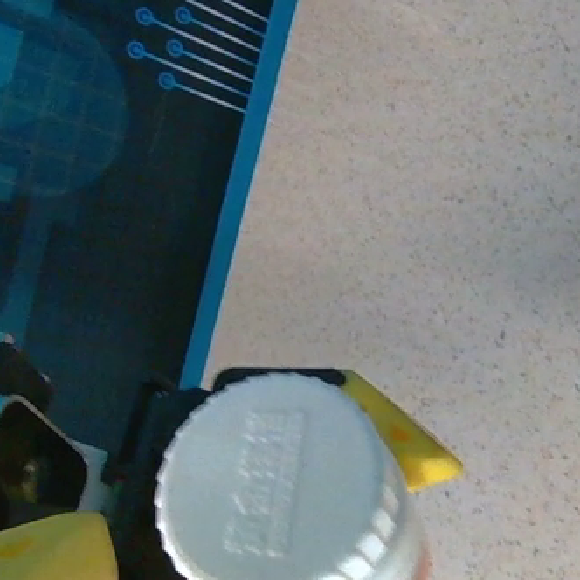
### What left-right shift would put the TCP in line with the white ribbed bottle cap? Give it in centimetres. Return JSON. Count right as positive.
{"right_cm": -1.7}

